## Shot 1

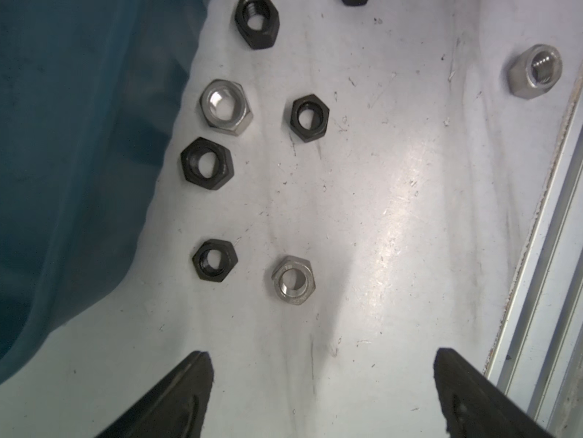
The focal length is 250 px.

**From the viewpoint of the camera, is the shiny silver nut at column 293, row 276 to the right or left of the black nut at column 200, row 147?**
Right.

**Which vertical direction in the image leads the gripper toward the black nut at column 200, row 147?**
Up.

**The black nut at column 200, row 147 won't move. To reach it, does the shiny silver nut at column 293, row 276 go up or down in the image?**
Up.

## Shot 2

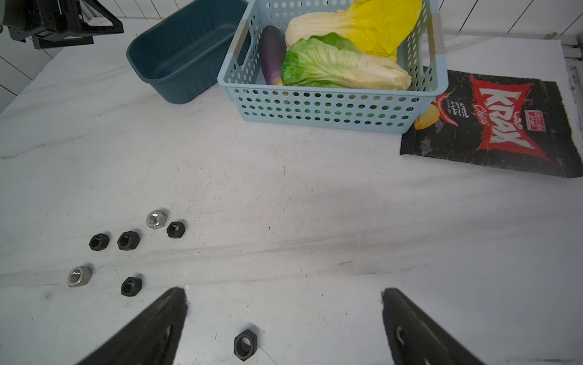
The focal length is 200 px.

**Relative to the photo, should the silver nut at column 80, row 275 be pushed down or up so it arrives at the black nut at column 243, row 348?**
Down.

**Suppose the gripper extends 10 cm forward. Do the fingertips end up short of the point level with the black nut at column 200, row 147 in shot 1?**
No.

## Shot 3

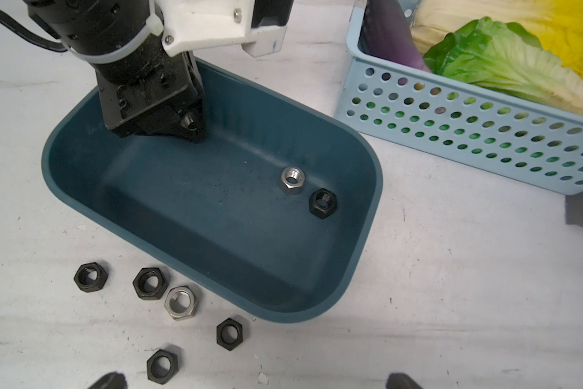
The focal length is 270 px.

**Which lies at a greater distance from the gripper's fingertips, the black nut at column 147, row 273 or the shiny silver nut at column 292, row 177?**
The shiny silver nut.

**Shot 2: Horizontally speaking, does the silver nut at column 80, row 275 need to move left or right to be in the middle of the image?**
Right.

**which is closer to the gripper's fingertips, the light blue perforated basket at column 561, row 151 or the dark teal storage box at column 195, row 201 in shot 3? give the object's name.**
The dark teal storage box.

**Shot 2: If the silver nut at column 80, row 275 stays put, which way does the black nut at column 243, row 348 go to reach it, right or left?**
Left.

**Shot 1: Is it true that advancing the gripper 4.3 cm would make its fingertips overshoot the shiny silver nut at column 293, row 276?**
No.

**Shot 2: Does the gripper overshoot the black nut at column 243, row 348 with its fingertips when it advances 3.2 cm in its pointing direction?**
No.

